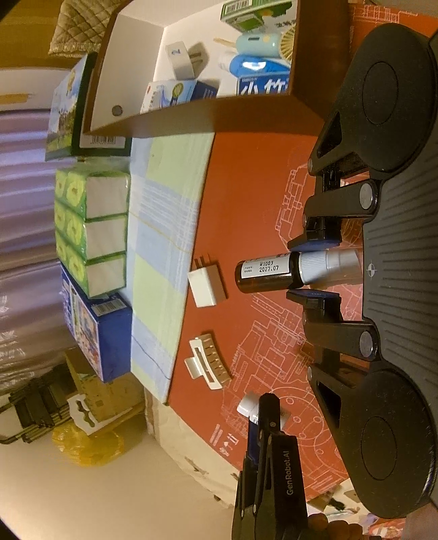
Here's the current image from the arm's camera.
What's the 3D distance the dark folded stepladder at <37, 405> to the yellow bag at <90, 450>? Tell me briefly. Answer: ~25.0 inches
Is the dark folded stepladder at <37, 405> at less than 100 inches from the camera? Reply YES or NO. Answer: YES.
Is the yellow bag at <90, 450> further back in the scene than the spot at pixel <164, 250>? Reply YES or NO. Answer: YES.
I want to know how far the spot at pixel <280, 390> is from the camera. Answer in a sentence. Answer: That's 12.3 inches.
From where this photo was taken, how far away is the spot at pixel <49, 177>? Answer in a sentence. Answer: I'd say 41.2 inches.
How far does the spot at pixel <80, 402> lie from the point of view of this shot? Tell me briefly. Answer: Roughly 49.4 inches from the viewpoint.
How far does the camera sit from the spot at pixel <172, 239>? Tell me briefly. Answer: 15.0 inches from the camera.
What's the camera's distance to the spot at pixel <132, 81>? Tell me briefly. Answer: Depth: 12.2 inches.
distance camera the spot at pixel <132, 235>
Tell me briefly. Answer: Estimated at 18.1 inches.
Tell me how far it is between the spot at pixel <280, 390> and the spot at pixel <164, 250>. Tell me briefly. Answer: Around 11.0 inches, point to point.
